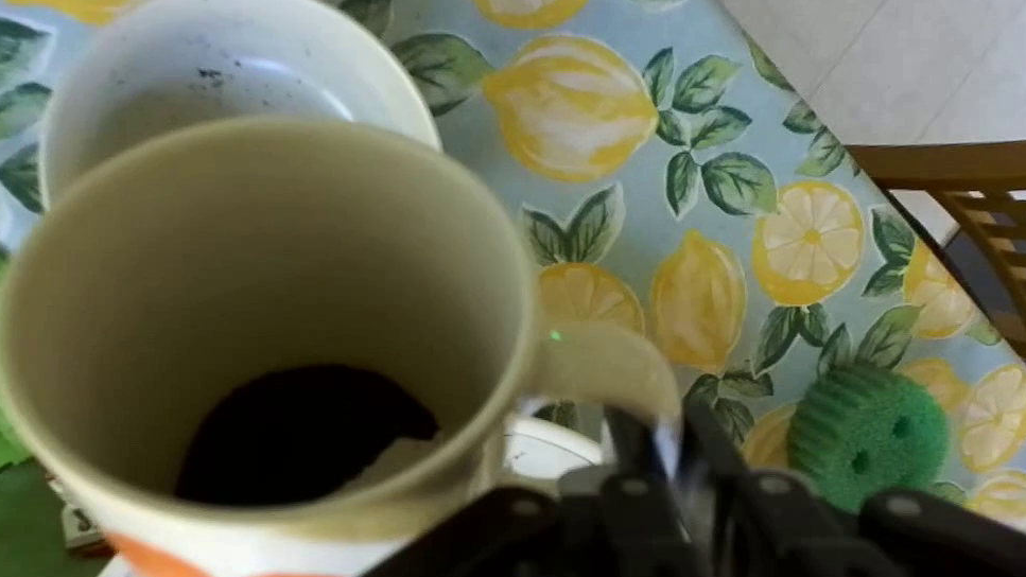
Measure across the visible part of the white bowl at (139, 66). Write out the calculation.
True size ≈ 11.7 cm
Opposite edges: (47, 107), (390, 55)
Size in the image = sqrt((390 - 47)^2 + (107 - 55)^2) = 347 px
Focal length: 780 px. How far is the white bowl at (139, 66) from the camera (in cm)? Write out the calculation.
Depth = focal length * true size / size in the image = 780 * 11.7 / 347 = 26.3 cm
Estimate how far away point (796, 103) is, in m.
0.432
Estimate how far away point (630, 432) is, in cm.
15.2
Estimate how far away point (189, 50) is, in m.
0.285
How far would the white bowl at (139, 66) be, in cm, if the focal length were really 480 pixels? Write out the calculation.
Depth = focal length * true size / size in the image = 480 * 11.7 / 347 = 16.2 cm
